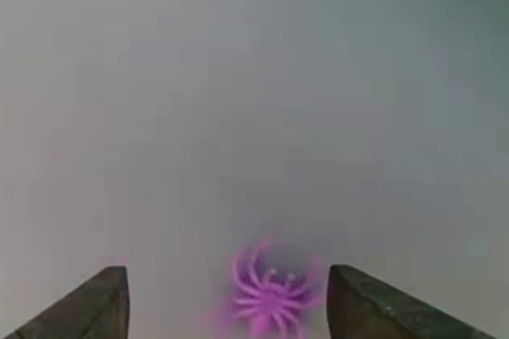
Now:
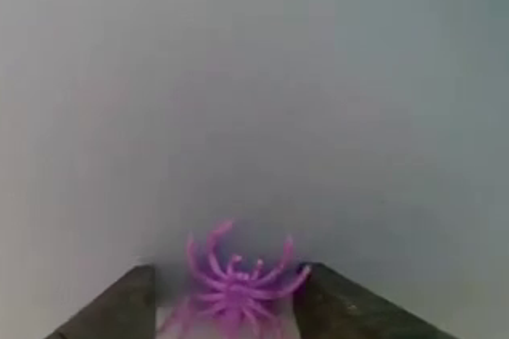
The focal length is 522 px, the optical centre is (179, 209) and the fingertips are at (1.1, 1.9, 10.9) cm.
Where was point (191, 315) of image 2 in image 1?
[227, 318]
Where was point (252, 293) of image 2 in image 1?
[282, 301]
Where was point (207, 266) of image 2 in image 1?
[247, 277]
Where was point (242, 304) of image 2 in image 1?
[274, 310]
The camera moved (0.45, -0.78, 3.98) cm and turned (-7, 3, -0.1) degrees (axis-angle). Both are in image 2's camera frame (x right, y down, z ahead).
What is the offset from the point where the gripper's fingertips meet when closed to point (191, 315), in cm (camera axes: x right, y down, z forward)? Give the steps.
Match in image 1: (227, 318)
Lens distortion: small
With the camera's turn undone = (227, 318) rotated by (7, -3, 0.1) degrees = (199, 253)
Disparity in y = 253 − 315 = -62 px
Pixels from centre = 253 − 209 = 44 px
Depth = (focal length × move down − pixels from centre × move ahead) ÷ disparity = (522 × (-0.78) − 44 × 3.98) ÷ (-62) = (-407.16 − 175.12) ÷ (-62) = -582.28 ÷ (-62) = 9.4 cm
Right of the camera = (x − centre x) × depth ÷ focal length = (191 − 179) × 9.4 ÷ 522 = 0.2 cm
Down from the camera = (y − centre y) × depth ÷ focal length = (315 − 209) × 9.4 ÷ 522 = 1.9 cm
Offset = (right, down, depth) − fingertips = (0.2, 1.9, 9.4) − (1.1, 1.9, 10.9) = (-0.9, 0.0, -1.5) cm
Is that point where the fingertips would close? yes
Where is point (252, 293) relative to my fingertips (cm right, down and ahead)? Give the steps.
Match in image 1: (282, 301)
Lens distortion: small
With the camera's turn undone = (282, 301) rotated by (7, -3, 0.1) degrees = (253, 236)
Disparity in y = 236 − 293 = -57 px
Pixels from centre = 236 − 209 = 27 px
Depth = (focal length × move down − pixels from centre × move ahead) ÷ disparity = (522 × (-0.78) − 27 × 3.98) ÷ (-57) = (-407.16 − 107.46) ÷ (-57) = -514.62 ÷ (-57) = 9.0 cm
Right of the camera = (x − centre x) × depth ÷ focal length = (252 − 179) × 9.0 ÷ 522 = 1.3 cm
Down from the camera = (y − centre y) × depth ÷ focal length = (293 − 209) × 9.0 ÷ 522 = 1.4 cm
Offset = (right, down, depth) − fingertips = (1.3, 1.4, 9.0) − (1.1, 1.9, 10.9) = (0.2, -0.5, -1.9) cm
Is that point where the fingertips would close? maybe
